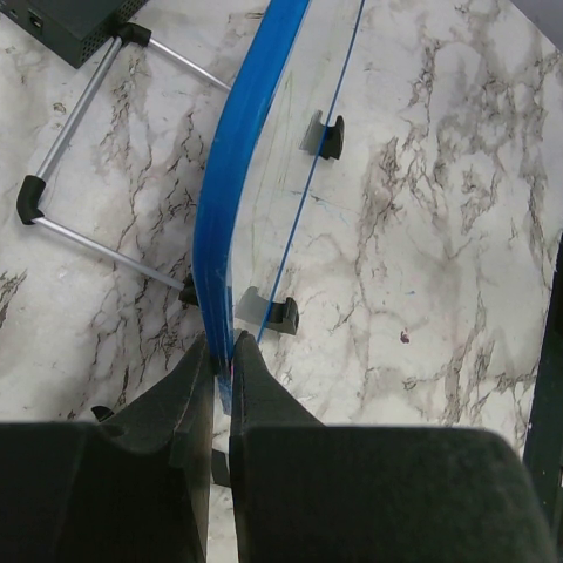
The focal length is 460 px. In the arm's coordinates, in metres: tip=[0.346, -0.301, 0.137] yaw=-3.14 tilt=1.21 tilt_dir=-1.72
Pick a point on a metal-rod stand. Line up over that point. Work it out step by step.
Metal-rod stand: at (129, 34)
Where the gripper would land: (150, 381)
Error right in the image ≈ -0.032 m
Error up in the image ≈ 0.214 m
Image right, in the arm's axes = (cos(yaw), sin(yaw)) = (cos(-3.14), sin(-3.14)) = (-1.000, -0.002)
Image up, in the arm's axes = (-sin(yaw), cos(yaw)) = (0.002, -1.000)
Move = error right × image right + error up × image up = -0.032 × (-1.000, -0.002) + 0.214 × (0.002, -1.000) = (0.032, -0.214) m
New position = tip + move = (0.346, -0.301) + (0.032, -0.214) = (0.378, -0.515) m
Distance to move = √(0.032² + (-0.214)²) = 0.216 m
Already lined up (within 0.02 m)? 0.216 ≥ 0.02, so no
